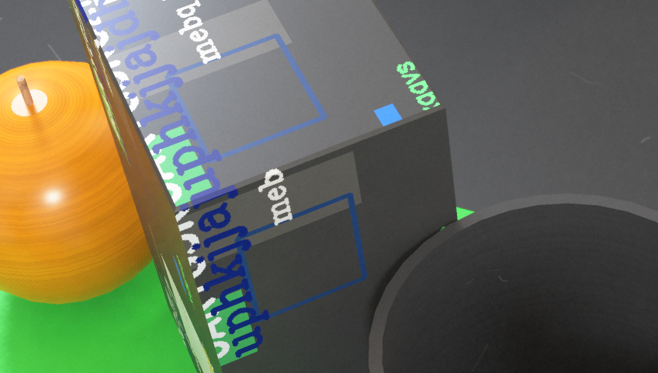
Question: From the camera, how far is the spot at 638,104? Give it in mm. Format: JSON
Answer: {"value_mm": 1561}

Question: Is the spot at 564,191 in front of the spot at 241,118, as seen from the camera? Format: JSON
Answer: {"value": false}

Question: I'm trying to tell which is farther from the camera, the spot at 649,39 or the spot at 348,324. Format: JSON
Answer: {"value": "spot at 649,39"}

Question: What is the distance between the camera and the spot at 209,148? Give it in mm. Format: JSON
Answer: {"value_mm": 356}

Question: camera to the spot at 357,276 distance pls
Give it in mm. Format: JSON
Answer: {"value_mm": 384}

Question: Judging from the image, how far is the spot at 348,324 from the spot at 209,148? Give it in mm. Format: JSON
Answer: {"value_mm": 64}

